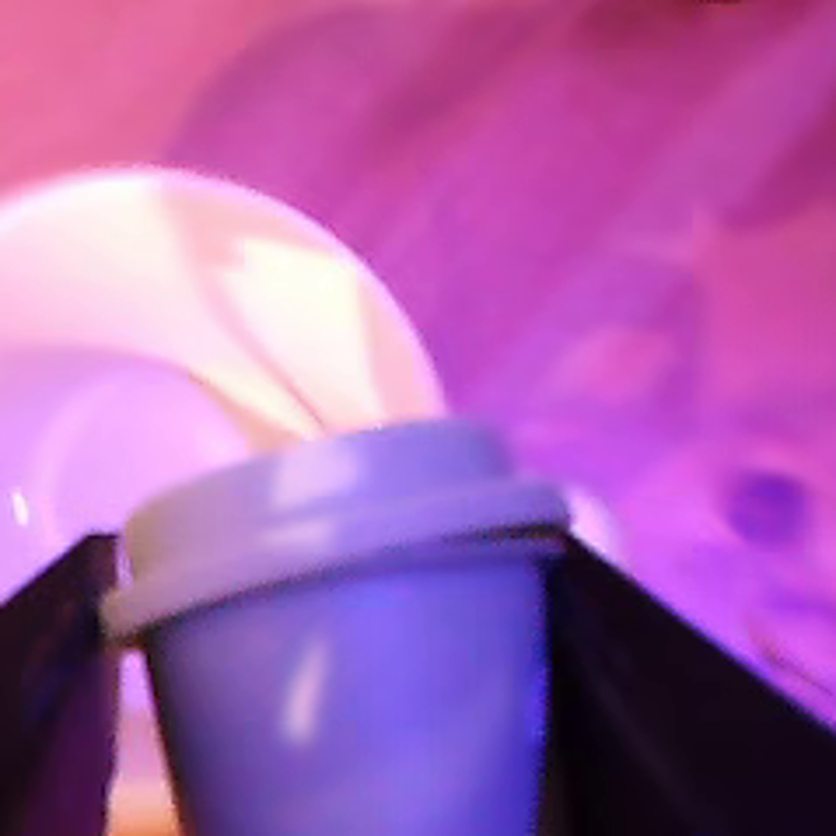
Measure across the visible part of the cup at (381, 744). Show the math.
Real size: about 2.5 cm
Endpoints: (167, 756), (548, 735)
Size in pixels = sqrt((548 - 167)^2 + (756 - 735)^2) = 382 px
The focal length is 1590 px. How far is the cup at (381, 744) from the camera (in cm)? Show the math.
Depth = focal length * real size / size in pixels = 1590 * 2.5 / 382 = 10.4 cm
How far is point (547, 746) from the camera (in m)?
0.107
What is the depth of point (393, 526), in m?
0.097
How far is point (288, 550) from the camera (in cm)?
9.6
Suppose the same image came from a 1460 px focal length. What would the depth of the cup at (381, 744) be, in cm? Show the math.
Depth = focal length * real size / size in pixels = 1460 * 2.5 / 382 = 9.6 cm
